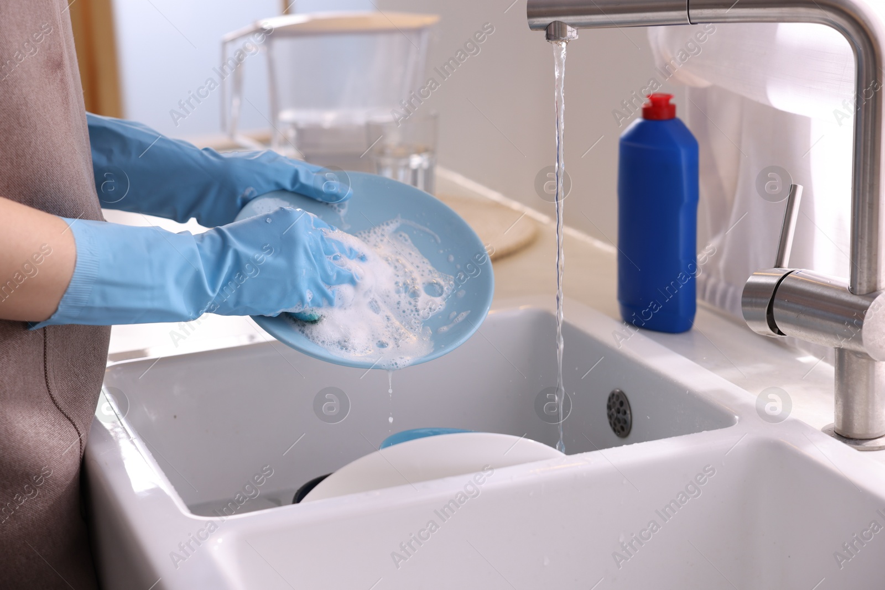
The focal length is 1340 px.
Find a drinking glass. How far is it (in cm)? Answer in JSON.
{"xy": [405, 146], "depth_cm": 181.0}
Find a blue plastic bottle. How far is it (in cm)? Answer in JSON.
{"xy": [657, 219], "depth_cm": 125.1}
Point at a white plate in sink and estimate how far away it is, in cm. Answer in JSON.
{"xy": [430, 461], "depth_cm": 107.3}
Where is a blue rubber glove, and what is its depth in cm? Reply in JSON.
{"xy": [201, 271], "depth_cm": 102.5}
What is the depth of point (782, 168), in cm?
125.9
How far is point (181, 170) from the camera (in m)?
1.240
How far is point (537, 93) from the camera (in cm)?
181.2
